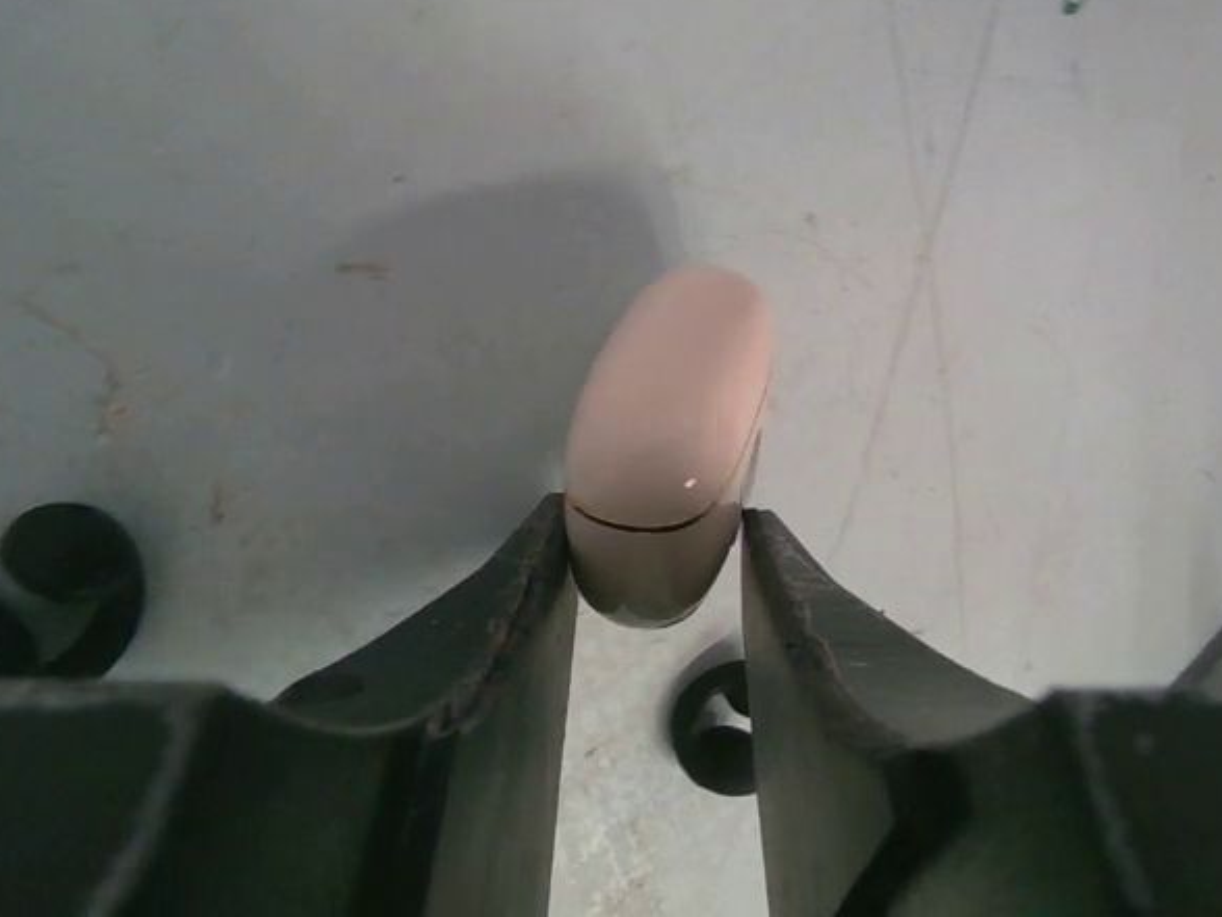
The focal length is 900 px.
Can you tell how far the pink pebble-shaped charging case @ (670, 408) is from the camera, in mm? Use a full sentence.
Along the camera's viewing axis, the pink pebble-shaped charging case @ (670, 408) is 117mm out.
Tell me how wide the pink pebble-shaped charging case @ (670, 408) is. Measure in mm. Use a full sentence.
The pink pebble-shaped charging case @ (670, 408) is approximately 26mm in width.
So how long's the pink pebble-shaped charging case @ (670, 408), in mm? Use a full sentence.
The estimated length of the pink pebble-shaped charging case @ (670, 408) is 53mm.
